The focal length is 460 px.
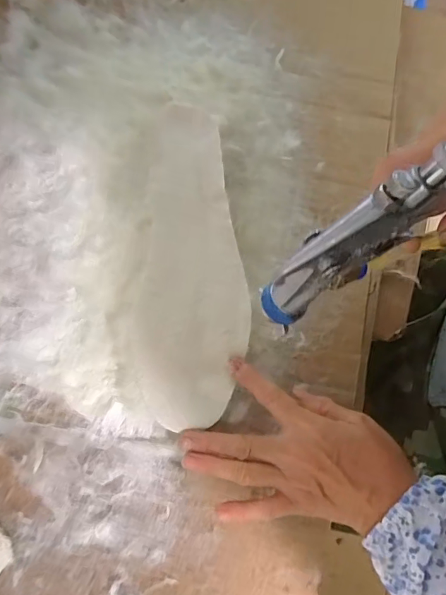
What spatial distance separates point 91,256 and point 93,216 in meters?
0.036

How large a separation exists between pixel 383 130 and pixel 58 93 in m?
0.305

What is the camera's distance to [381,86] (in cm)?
44.4

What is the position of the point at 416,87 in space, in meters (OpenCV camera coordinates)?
(0.202, -0.219, 0.479)

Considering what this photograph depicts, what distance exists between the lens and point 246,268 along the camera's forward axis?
15.84 inches

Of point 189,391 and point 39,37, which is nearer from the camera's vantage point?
point 189,391

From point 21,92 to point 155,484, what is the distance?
1.207 ft

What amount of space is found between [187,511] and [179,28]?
0.446 m

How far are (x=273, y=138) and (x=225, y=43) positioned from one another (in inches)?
4.34

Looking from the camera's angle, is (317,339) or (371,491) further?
(317,339)

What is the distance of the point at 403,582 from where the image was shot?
0.288 meters

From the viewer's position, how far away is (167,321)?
37.3 centimetres

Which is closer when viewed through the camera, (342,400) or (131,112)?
(342,400)

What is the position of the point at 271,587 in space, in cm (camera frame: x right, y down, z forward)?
(4.1, 24.0, 38.1)

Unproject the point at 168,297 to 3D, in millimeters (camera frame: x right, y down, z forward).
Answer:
(-44, 0, 377)

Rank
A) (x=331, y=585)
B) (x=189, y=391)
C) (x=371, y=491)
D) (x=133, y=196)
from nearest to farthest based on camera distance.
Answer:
(x=371, y=491), (x=189, y=391), (x=133, y=196), (x=331, y=585)

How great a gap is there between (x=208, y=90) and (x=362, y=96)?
149 millimetres

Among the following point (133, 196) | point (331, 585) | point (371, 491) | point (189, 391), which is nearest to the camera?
point (371, 491)

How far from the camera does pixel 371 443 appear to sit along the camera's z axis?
12.62 inches

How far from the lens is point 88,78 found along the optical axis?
1.418 feet

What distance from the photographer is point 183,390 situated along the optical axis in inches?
14.31

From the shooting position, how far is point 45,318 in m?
0.384

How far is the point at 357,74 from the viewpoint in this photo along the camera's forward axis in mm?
447
